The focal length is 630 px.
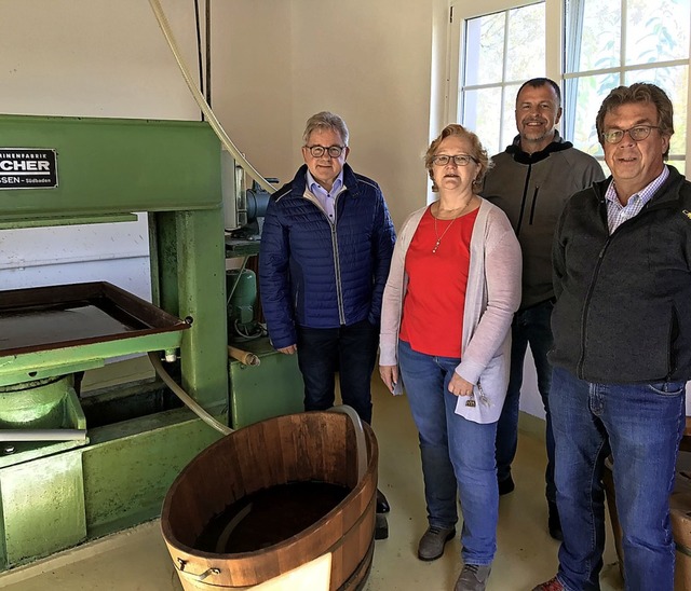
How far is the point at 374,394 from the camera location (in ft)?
11.4

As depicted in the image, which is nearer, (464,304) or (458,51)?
(464,304)

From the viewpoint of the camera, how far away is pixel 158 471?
2.25m

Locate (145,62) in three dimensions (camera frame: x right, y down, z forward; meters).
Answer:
(-1.11, -1.30, 3.51)

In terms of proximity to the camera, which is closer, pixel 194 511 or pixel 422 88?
pixel 194 511

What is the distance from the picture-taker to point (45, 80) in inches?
128

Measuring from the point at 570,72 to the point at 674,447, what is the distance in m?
1.72

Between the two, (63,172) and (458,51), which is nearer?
(63,172)

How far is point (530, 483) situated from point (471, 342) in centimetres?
115

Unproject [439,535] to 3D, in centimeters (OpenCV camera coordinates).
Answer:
(32, 80, 211)

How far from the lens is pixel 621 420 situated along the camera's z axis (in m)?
1.50

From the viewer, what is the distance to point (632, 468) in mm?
1509

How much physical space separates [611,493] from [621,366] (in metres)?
0.56

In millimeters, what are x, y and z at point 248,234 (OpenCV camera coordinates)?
(-389, -246, 2549)

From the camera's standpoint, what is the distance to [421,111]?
3180 mm

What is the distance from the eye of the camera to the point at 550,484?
2248 mm

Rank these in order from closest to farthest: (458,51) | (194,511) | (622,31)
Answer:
(194,511)
(622,31)
(458,51)

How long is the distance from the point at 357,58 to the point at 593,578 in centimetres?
278

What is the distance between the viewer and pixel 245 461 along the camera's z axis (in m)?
2.06

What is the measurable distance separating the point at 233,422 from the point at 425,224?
1099 mm

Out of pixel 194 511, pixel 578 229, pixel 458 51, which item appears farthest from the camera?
pixel 458 51

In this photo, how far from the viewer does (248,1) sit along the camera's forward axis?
12.5ft

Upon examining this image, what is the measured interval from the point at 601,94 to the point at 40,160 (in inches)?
81.7
